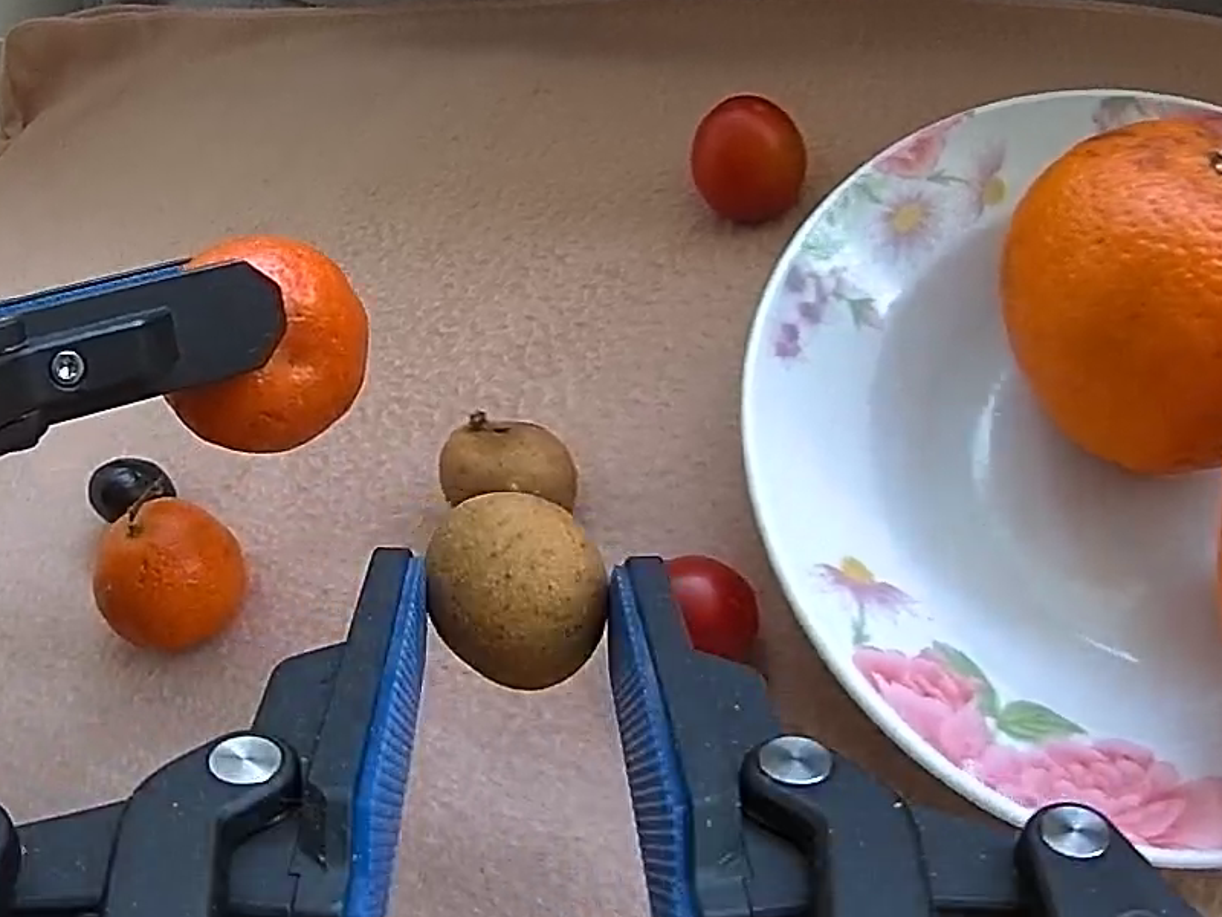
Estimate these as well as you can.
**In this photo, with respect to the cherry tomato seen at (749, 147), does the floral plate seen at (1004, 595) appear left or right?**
right

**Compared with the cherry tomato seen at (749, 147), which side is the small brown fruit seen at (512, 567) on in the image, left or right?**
left

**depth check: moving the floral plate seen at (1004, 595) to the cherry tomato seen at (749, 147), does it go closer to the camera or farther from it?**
farther

